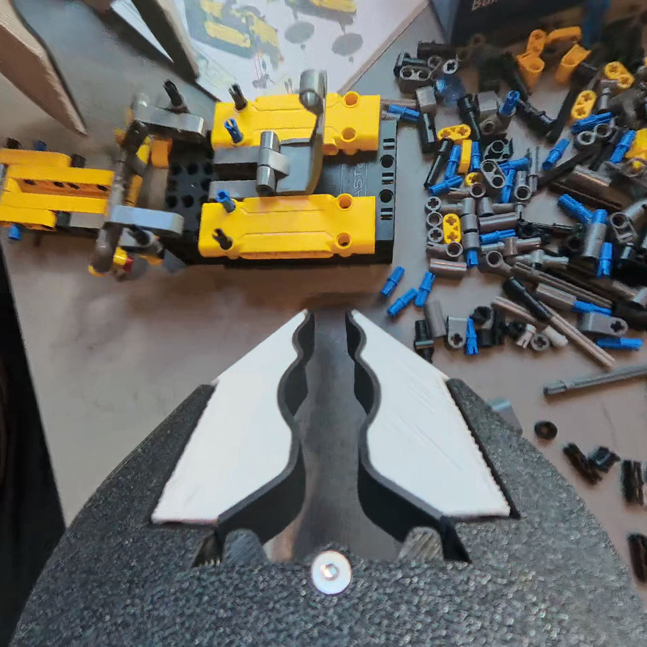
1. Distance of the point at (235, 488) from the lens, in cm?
6.6
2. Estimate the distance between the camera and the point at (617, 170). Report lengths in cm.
15.3
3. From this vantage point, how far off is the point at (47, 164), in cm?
19.0
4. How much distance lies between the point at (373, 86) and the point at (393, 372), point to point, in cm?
16.8
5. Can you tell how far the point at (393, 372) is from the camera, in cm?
9.9
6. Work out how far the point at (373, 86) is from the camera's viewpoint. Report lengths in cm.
19.4
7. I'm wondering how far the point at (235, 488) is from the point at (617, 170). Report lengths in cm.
19.6
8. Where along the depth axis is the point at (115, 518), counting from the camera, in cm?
6.1
